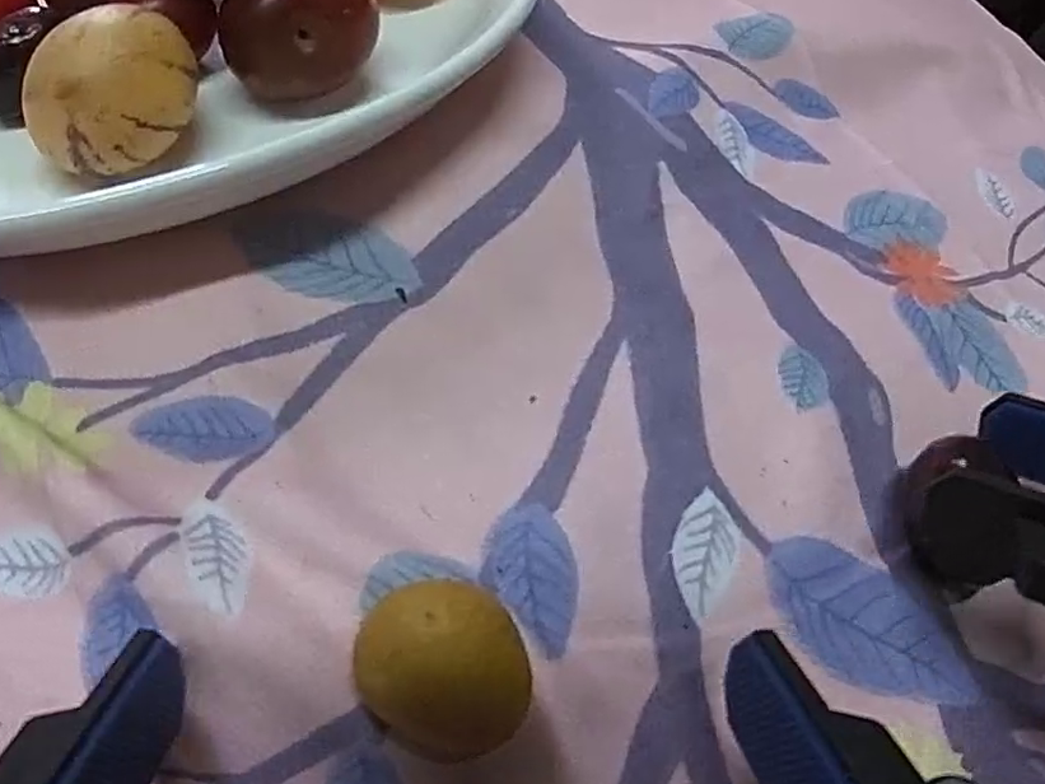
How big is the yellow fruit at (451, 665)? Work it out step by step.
Physical size ≈ 2.6 cm
Endpoints: (366, 709), (519, 632)
Size in the image = √((519 − 366)² + (709 − 632)²) = 171 px
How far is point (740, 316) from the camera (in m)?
0.18
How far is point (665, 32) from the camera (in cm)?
23.4
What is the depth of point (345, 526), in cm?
13.8
